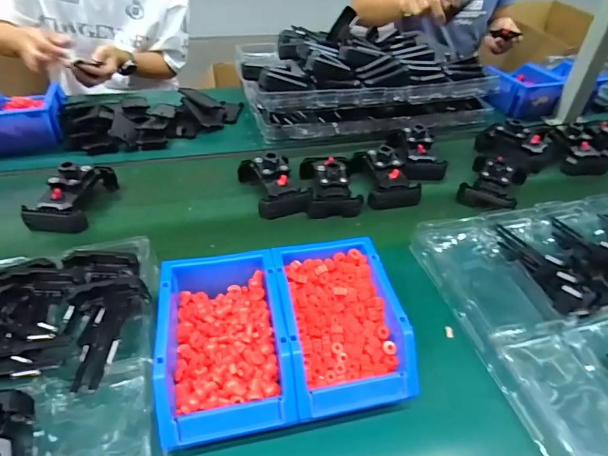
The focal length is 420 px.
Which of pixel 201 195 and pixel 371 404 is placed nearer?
pixel 371 404

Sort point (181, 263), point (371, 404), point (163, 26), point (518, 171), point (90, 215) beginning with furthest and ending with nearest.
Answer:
point (163, 26) > point (518, 171) > point (90, 215) > point (181, 263) > point (371, 404)

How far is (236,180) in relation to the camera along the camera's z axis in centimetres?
74.5

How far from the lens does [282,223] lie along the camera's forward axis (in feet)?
2.211

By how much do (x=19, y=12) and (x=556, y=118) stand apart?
4.358 ft

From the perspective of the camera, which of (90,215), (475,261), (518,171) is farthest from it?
(518,171)

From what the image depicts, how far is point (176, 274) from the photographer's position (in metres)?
0.487

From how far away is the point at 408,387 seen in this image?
0.412 metres

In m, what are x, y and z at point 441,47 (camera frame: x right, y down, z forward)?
(0.455, -0.598, 1.349)

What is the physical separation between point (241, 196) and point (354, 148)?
29.8 centimetres

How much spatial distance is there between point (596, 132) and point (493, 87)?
0.783 ft

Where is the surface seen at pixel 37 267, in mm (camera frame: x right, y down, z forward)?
(-319, 48, 510)

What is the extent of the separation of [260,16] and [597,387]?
1.515 m

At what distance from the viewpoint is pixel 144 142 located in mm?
811

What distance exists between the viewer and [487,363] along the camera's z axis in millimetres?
463

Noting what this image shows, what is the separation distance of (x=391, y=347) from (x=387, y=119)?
1.910 ft

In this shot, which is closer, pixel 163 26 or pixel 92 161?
pixel 92 161

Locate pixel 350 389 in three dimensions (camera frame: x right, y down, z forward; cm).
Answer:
(4.5, 15.6, 40.5)

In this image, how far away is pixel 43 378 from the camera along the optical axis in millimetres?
426

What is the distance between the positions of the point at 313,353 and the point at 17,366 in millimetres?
297

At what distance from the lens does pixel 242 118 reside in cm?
94.1

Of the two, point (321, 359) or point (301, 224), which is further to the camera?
point (301, 224)

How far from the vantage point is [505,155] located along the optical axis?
840 mm
